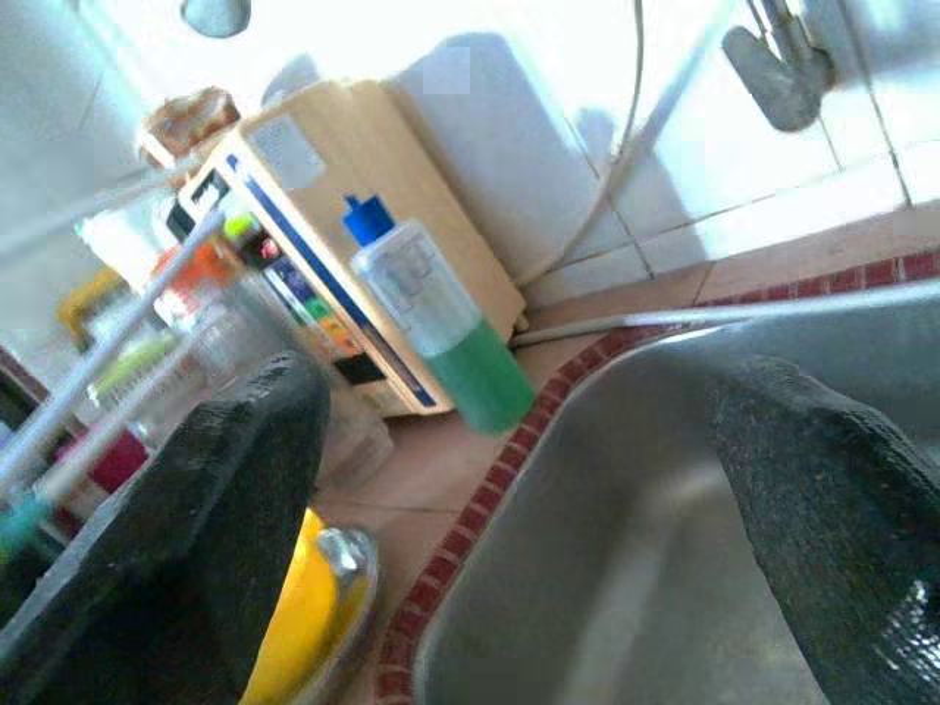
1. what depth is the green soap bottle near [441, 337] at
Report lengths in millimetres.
Approximately 420 mm.
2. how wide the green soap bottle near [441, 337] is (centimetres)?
It's about 5.3 cm across.
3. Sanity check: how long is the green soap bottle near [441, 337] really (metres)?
close to 0.203 m
